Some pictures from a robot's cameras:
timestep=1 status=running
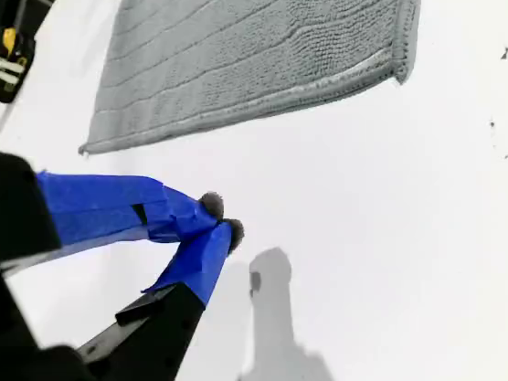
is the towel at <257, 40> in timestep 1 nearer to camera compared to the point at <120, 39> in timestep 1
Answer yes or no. yes
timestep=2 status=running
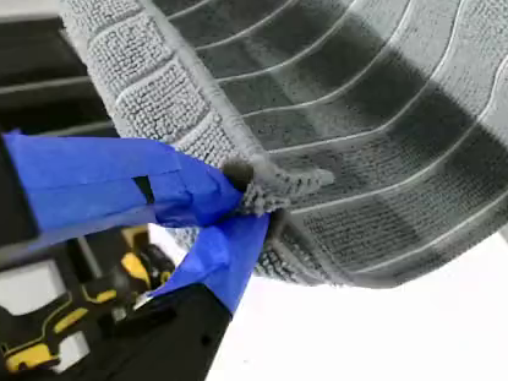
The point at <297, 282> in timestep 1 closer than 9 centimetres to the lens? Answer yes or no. no
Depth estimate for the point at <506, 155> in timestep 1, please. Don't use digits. ten centimetres
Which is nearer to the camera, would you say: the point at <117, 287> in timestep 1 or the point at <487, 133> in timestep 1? the point at <487, 133> in timestep 1
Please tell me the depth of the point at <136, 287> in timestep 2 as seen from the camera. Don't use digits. eighty-eight centimetres
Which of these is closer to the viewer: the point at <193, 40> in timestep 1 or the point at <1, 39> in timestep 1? the point at <193, 40> in timestep 1
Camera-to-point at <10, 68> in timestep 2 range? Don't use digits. two hundred twenty-six centimetres
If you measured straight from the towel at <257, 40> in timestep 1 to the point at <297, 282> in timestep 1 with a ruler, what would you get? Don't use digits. twelve centimetres
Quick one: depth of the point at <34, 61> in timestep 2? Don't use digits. two hundred thirty-two centimetres
